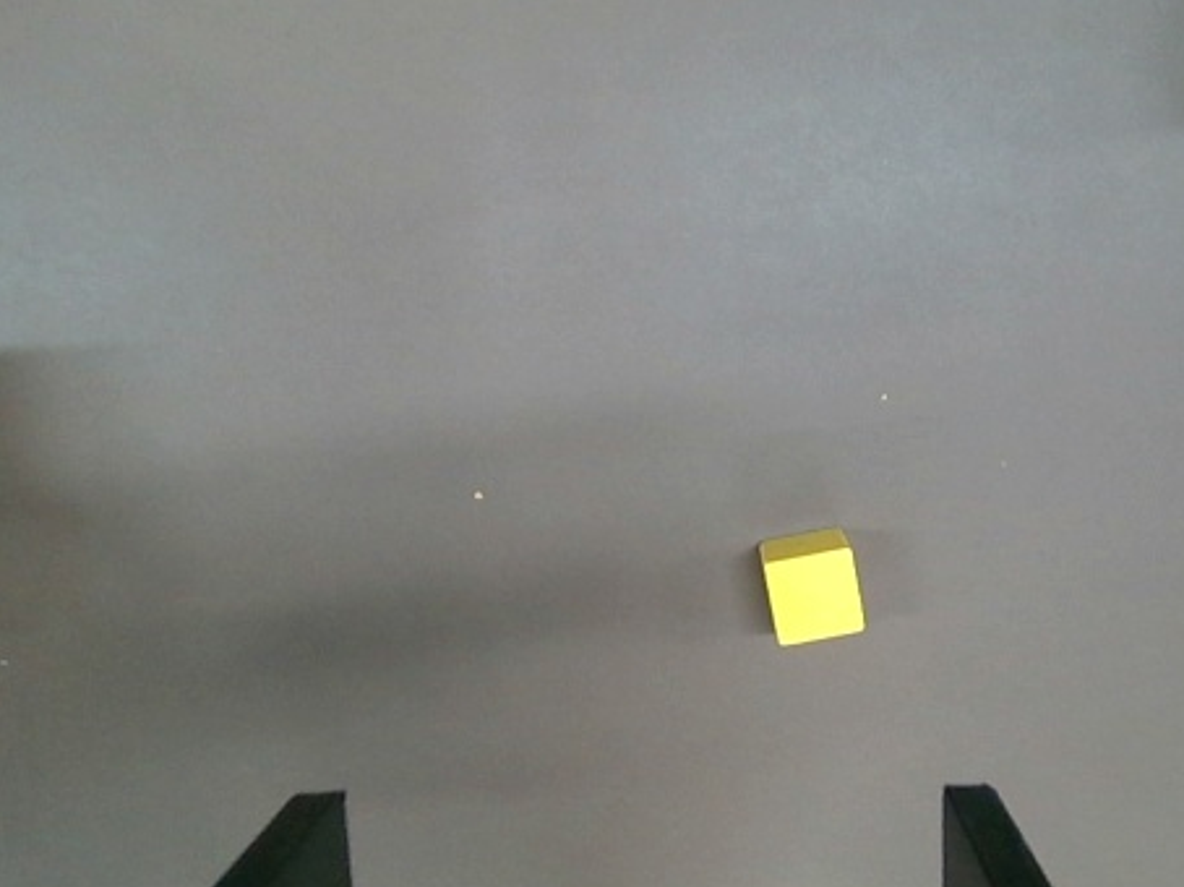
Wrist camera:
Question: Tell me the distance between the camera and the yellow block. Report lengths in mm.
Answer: 559 millimeters.

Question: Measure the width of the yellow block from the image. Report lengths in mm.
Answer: 49 millimeters.

